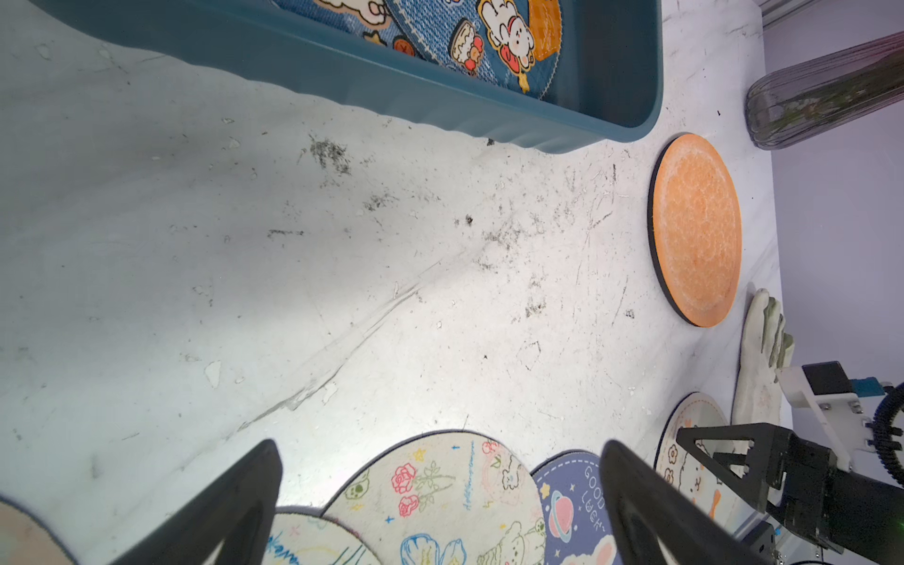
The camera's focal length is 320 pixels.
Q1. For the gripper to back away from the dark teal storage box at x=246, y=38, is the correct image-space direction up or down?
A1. down

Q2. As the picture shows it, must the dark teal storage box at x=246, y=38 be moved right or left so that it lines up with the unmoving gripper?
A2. right

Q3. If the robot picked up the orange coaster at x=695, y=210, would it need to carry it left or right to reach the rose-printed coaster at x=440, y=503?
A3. left

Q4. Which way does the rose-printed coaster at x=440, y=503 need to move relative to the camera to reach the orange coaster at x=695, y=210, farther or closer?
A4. farther

